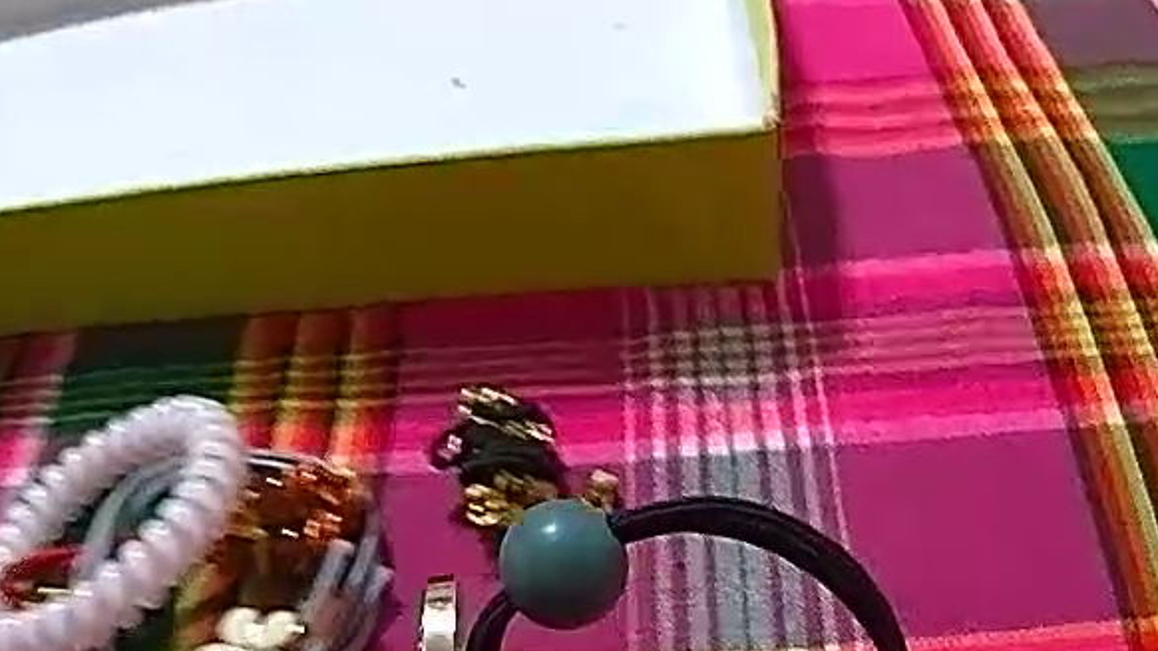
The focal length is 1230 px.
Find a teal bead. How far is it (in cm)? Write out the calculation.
Position in the image: (558, 574)
Edge pixels: (531, 506), (589, 622)
Size in pixels = √((589 - 531)² + (622 - 506)²) = 130 px
Real size ≈ 1.3 cm
Depth = focal length · real size / size in pixels = 1230 · 1.3 / 130 = 12.3 cm
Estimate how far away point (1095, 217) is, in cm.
20.7
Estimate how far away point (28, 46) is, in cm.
34.2
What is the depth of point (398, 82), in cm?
28.2
